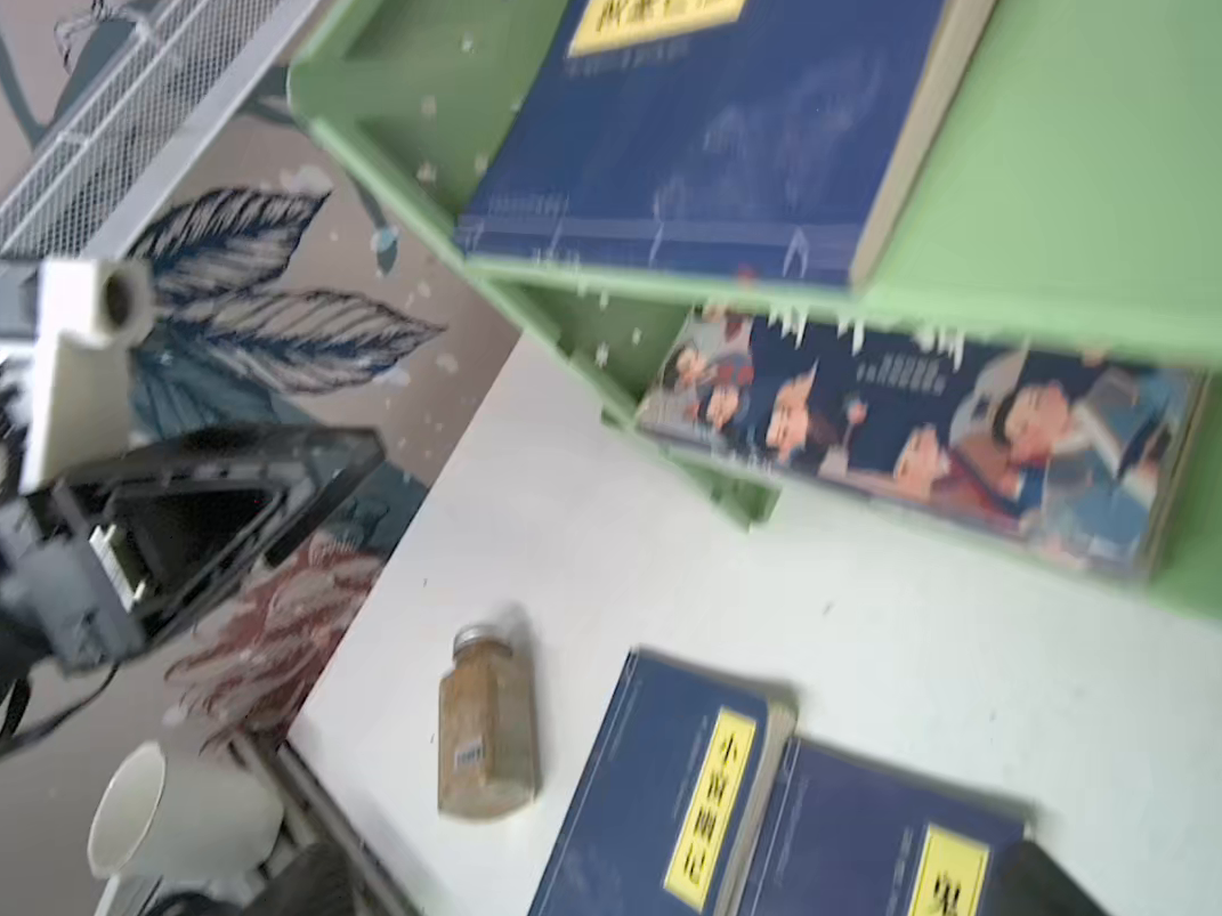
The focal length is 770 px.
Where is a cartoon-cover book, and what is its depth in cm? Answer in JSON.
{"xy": [1028, 443], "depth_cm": 27.7}
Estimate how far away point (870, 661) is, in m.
0.431
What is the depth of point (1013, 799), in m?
0.362
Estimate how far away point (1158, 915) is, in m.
0.316
